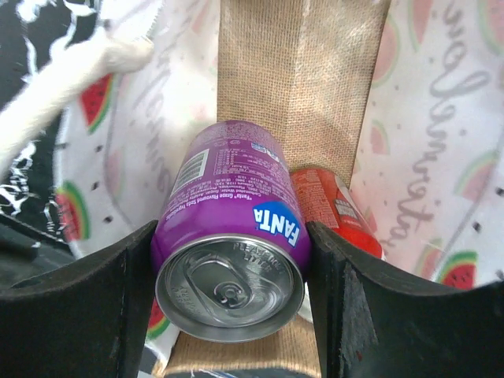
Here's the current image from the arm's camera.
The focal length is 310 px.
1. Quick check: width of the purple Fanta can located at (231, 240), in cm?
5.6cm
2. For the purple Fanta can located at (231, 240) and the red aluminium can located at (324, 198), whose distance to the camera is larger?
the red aluminium can
3. What is the real-world size of the purple Fanta can located at (231, 240) at its longest, in cm?
10.7cm
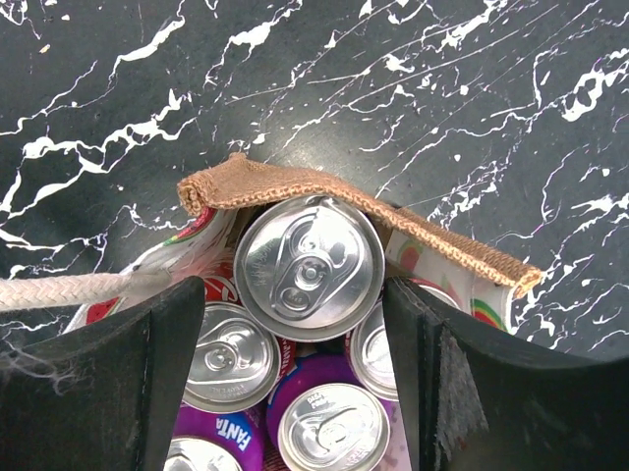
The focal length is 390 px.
4. Quick check: width of the can located at (309, 262), in cm?
5.5cm
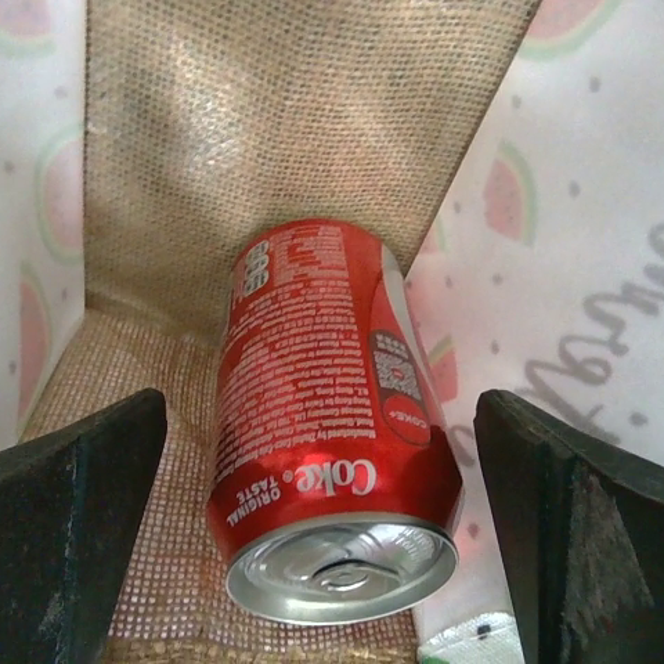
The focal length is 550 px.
5. Quick check: width of the red aluminium can, in cm?
5.9cm
